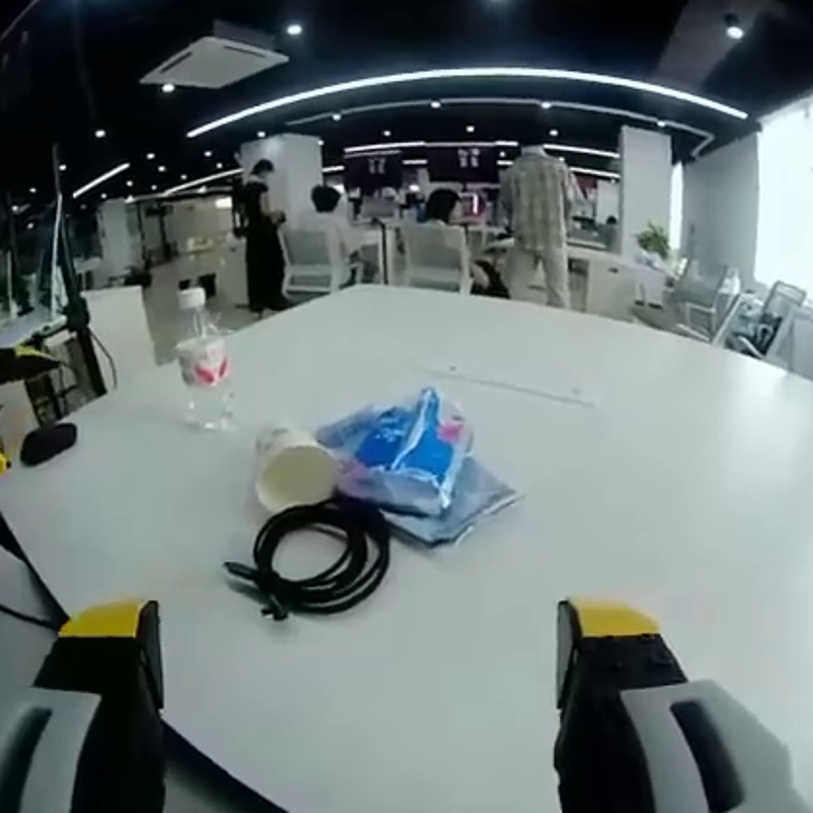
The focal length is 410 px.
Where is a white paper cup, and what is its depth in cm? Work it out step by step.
Location: (298, 472)
Edges: (257, 469), (338, 469)
Span in pixels = 338 − 257 = 81 px
True span ≈ 7.1 cm
Distance from the camera = focal length × true span / span in pixels = 410 × 7.1 / 81 = 35.9 cm
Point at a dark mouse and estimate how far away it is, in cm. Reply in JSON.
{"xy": [45, 443], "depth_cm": 45.4}
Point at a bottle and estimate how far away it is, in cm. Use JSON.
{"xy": [203, 342], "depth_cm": 45.2}
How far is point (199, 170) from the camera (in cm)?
515.6
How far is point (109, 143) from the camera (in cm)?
382.9
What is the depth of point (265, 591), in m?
0.273
